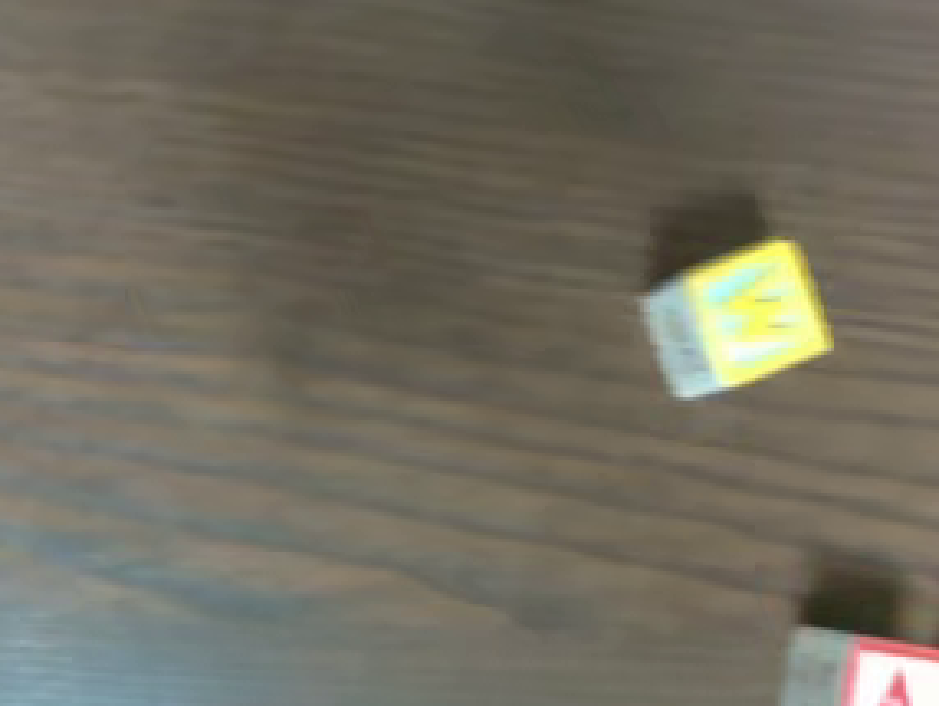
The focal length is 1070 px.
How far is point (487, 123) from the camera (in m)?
0.289
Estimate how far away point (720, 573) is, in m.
0.294
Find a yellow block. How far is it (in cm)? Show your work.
Position in the image: (753, 293)
Opposite edges: (738, 255), (777, 370)
Size in pixels = √((777 − 738)² + (370 − 255)²) = 121 px
Actual size ≈ 3.0 cm
Depth = focal length × actual size / size in pixels = 1070 × 3.0 / 121 = 26.5 cm
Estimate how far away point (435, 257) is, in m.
0.287
